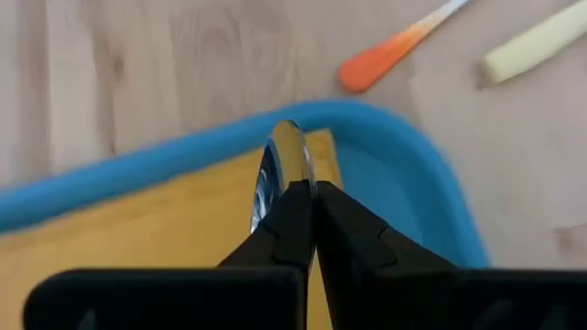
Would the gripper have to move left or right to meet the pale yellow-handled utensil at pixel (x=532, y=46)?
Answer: That's right.
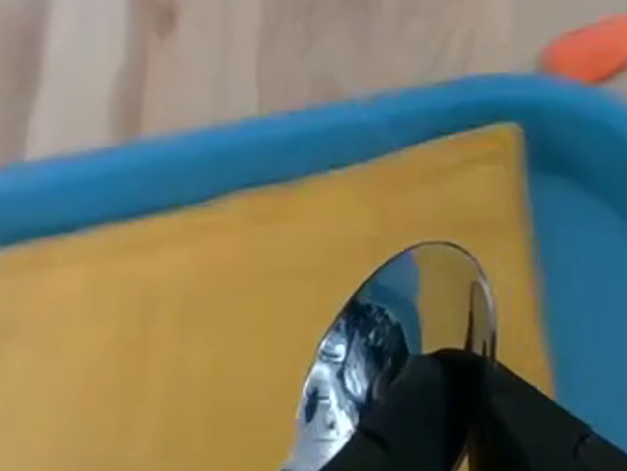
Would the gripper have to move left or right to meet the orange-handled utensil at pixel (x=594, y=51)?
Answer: That's right.
